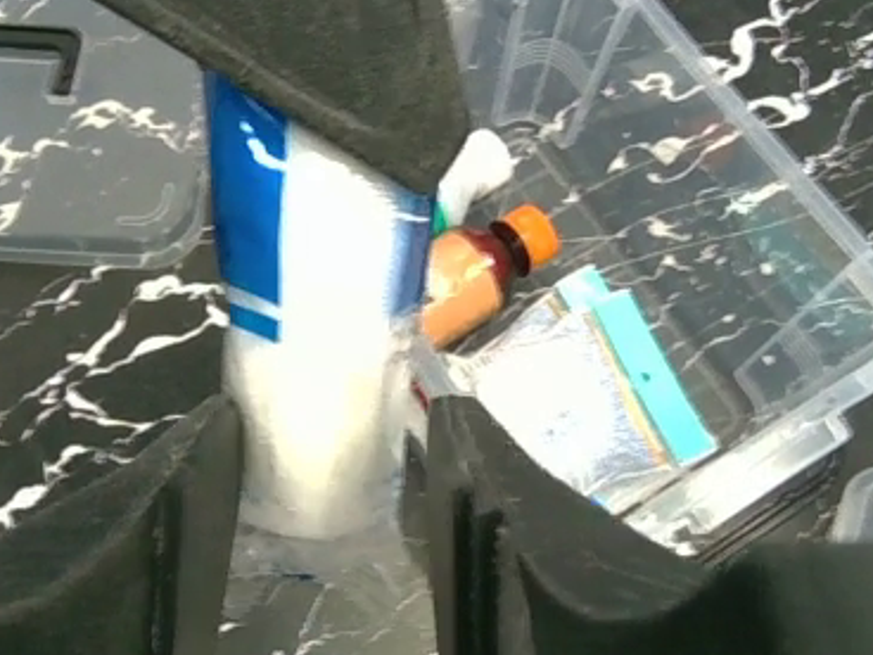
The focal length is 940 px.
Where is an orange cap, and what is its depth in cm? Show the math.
Position in the image: (532, 224)
Opposite edges: (518, 207), (550, 256)
Span in the image = √((550 − 518)² + (256 − 207)²) = 59 px
Actual span ≈ 2.7 cm
Depth = focal length × actual span ÷ span in the image = 940 × 2.7 ÷ 59 = 43.0 cm
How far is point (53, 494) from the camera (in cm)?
40.4
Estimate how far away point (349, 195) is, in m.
0.127
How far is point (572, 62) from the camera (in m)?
0.426
